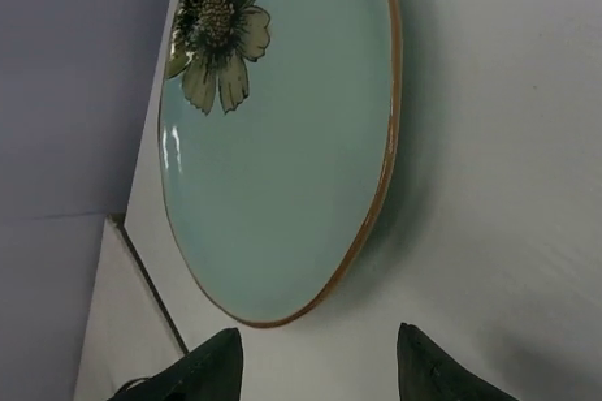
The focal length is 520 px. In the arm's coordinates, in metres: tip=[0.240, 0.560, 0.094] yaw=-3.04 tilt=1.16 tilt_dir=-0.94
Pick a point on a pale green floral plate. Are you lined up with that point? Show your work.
Pale green floral plate: at (278, 106)
Spot straight below the gripper: (448, 327)
Offset right in the image ≈ -0.092 m
Offset up in the image ≈ 0.106 m
Image right, in the arm's axes = (cos(yaw), sin(yaw)) = (cos(-3.04), sin(-3.04)) = (-0.995, -0.101)
Image up, in the arm's axes = (-sin(yaw), cos(yaw)) = (0.101, -0.995)
Move = offset right · image right + offset up · image up = -0.092 · (-0.995, -0.101) + 0.106 · (0.101, -0.995) = (0.102, -0.096) m
New position = tip + move = (0.240, 0.560) + (0.102, -0.096) = (0.342, 0.464) m
Distance to move = √(0.102² + (-0.096)²) = 0.140 m
Lined up (within 0.02 m)? 0.140 ≥ 0.02, so no
